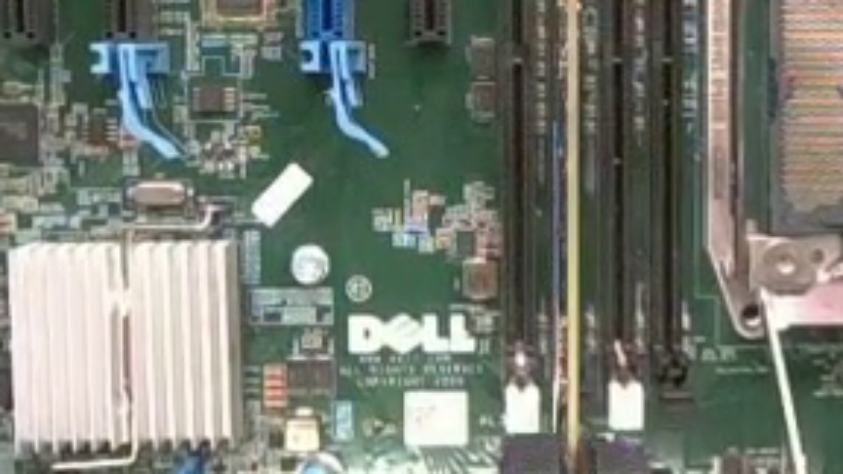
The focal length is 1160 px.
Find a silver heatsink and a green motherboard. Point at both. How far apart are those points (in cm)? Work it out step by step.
Silver heatsink: at (127, 332), depth ≈ 23.3 cm
Green motherboard: at (381, 191), depth ≈ 24.1 cm
Gap across the image ≈ 5.8 cm
Depth gap = 24.1 - 23.3 = 0.8 cm
Total distance = √(gap across the image² + depth gap²) = √(5.8² + 0.8²) = 5.9 cm
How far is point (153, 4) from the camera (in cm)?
23.8
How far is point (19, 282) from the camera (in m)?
0.231
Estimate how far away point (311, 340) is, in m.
0.241
